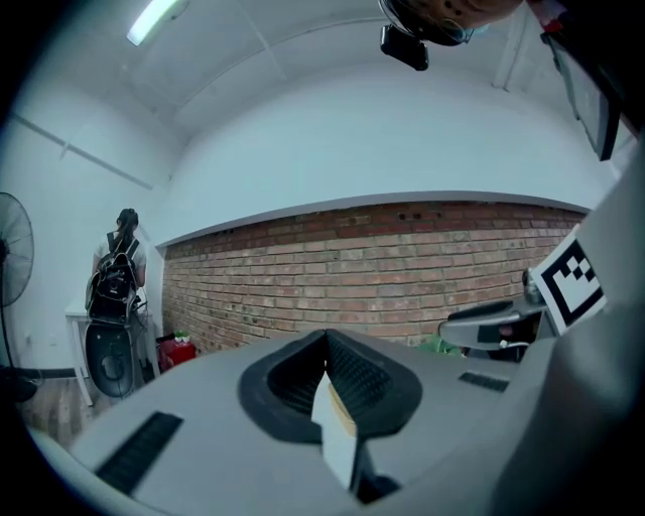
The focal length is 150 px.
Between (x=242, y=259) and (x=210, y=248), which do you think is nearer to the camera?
(x=242, y=259)

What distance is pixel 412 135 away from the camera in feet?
1.87

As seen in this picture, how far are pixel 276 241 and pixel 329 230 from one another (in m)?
0.31

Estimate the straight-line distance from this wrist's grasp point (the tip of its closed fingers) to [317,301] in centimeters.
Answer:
62.1

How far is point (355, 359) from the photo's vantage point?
0.07 m

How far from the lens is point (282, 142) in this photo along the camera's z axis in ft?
2.59

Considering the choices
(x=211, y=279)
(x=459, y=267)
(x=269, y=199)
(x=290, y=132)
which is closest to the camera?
(x=459, y=267)

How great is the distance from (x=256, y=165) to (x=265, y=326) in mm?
950

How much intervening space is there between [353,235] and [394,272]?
0.847 feet

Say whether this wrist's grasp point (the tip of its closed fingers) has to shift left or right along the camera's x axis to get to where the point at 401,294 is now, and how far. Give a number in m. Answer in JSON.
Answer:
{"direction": "right", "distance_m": 0.330}

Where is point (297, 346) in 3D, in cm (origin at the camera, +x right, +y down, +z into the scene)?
(-1.6, 5.3, 8.3)

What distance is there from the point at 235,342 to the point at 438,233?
4.198ft

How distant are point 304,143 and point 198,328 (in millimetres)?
1485

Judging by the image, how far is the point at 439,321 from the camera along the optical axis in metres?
0.54

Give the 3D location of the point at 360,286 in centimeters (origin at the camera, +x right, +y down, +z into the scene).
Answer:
(16.4, 13.1, 66.9)

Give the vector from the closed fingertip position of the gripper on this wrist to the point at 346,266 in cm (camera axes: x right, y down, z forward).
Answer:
(9.6, -1.2, 59.3)

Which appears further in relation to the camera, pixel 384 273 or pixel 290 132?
pixel 290 132

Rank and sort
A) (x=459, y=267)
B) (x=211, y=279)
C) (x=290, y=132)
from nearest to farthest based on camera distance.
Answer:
1. (x=459, y=267)
2. (x=290, y=132)
3. (x=211, y=279)

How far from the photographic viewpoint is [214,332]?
86.5cm

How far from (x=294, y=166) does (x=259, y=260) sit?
1.822 ft

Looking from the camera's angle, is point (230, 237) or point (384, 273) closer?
point (384, 273)

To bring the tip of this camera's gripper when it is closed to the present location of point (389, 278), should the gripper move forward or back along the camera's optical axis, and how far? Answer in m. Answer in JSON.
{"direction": "forward", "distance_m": 0.530}

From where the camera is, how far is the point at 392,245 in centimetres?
66.1

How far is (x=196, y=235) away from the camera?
3.171 ft

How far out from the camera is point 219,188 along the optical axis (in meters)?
0.89

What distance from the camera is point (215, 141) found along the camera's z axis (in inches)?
43.49

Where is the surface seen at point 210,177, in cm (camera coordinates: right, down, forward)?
(-90.8, -63.9, 96.7)
